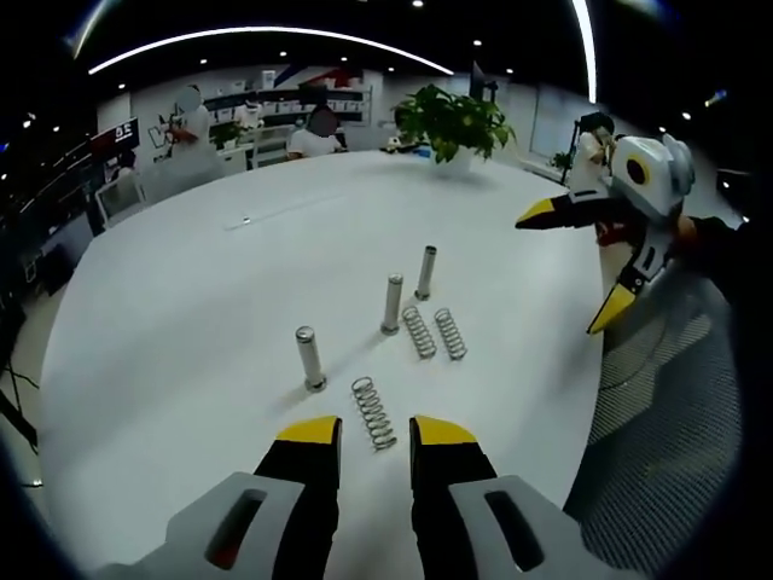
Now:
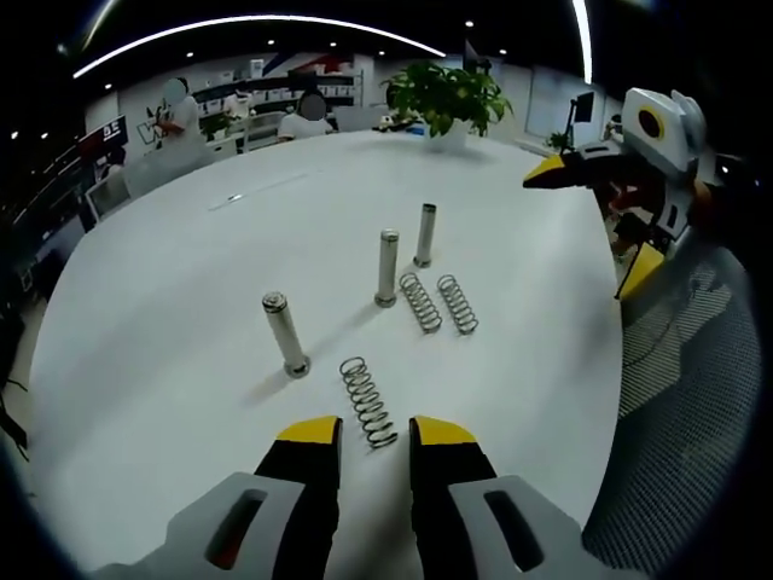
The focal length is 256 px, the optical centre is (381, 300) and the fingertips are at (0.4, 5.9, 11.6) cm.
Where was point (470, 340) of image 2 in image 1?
[460, 365]
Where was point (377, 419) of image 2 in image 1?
[381, 427]
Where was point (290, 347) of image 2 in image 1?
[312, 367]
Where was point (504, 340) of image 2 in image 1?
[489, 366]
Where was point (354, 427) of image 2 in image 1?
[362, 432]
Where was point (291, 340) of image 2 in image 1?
[314, 362]
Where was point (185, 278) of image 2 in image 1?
[203, 297]
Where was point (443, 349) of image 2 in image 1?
[437, 372]
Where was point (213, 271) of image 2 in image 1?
[231, 293]
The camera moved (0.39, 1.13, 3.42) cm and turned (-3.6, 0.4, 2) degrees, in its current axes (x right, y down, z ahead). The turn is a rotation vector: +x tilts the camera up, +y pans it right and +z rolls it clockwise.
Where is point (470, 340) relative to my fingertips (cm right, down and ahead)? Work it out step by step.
Same point in image 1: (460, 365)
Lens distortion: too large to triangulate
Depth by eye: about 17.4 cm
Right of the camera: about 6.3 cm
Down from the camera: about 2.9 cm
From the fingertips = (right, down, depth) - fingertips = (6.3, 2.9, 17.4) - (0.4, 5.9, 11.6) = (5.9, -3.0, 5.8) cm
Would closing now pinch that exact spot? no
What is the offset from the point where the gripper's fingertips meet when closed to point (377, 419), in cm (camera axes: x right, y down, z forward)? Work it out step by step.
Same point in image 1: (381, 427)
Lens distortion: too large to triangulate
Depth by eye: about 13.0 cm
Right of the camera: about -0.2 cm
Down from the camera: about 6.6 cm
From the fingertips = (right, down, depth) - fingertips = (-0.2, 6.6, 13.0) - (0.4, 5.9, 11.6) = (-0.6, 0.7, 1.4) cm
Would closing now pinch that exact spot? maybe
